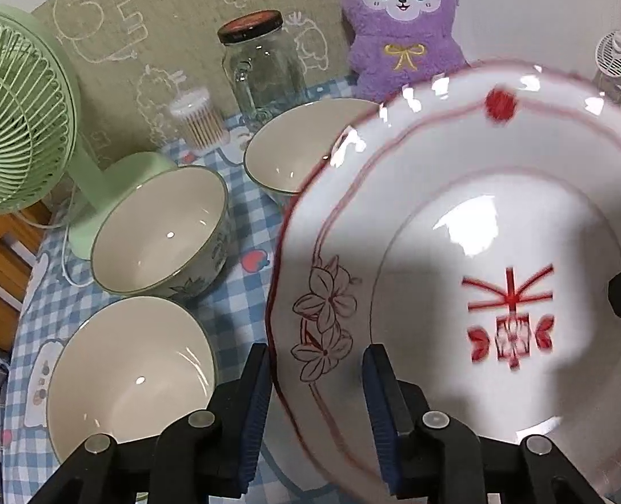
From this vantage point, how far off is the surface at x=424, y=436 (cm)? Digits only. 6.9
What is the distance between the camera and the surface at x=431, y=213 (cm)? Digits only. 13.6
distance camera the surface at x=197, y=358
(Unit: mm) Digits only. 197
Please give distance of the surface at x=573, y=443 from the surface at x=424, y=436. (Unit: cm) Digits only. 8.6
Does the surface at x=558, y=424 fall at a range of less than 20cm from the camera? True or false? True.
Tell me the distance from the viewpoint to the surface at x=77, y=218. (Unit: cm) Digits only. 37.9
